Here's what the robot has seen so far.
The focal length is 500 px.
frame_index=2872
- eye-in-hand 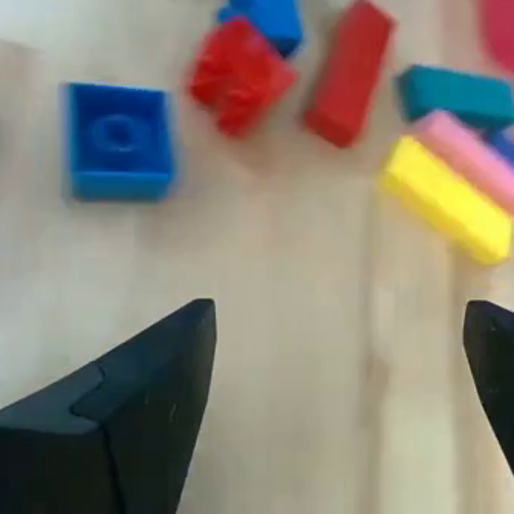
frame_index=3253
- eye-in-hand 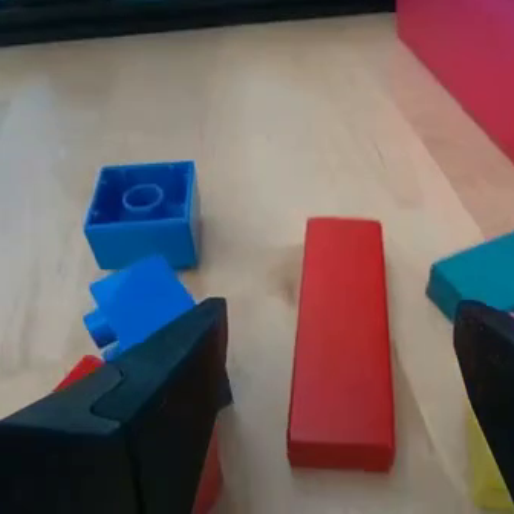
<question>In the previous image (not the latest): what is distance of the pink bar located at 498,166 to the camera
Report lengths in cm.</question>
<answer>23.4 cm</answer>
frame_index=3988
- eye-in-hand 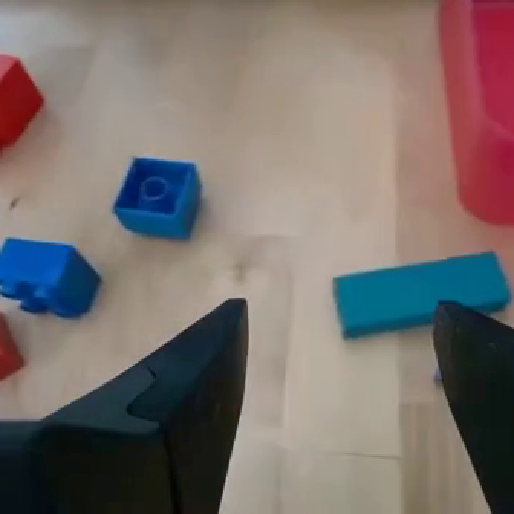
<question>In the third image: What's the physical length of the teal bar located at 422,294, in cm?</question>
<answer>7.3 cm</answer>
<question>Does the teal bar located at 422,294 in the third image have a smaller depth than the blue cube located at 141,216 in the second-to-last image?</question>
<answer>no</answer>
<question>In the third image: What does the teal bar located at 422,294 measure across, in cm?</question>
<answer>2.6 cm</answer>
